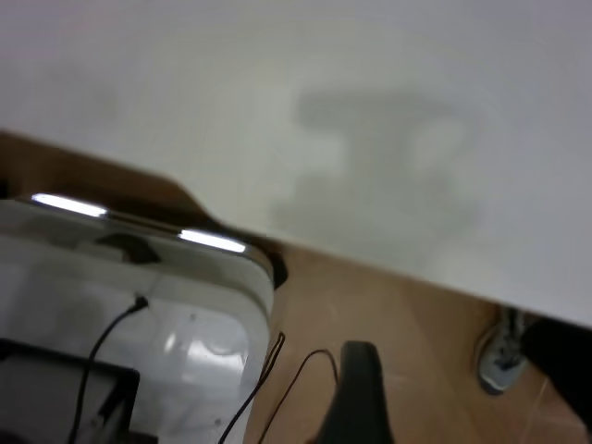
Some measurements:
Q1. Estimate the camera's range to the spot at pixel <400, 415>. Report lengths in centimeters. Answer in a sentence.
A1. The distance from the camera to the spot at pixel <400, 415> is 139.6cm.

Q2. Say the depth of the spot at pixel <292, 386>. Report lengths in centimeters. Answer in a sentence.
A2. From the viewpoint of this photo, the spot at pixel <292, 386> is 137.3cm away.

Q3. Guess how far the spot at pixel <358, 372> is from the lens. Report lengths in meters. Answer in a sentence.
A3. The distance from the camera to the spot at pixel <358, 372> is 0.107m.

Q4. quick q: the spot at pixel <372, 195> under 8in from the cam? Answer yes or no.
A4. No.

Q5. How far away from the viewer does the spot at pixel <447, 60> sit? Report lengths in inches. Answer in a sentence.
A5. The camera sees the spot at pixel <447, 60> at a depth of 16.7in.

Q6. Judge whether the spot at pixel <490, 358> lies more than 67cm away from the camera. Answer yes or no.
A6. Yes.

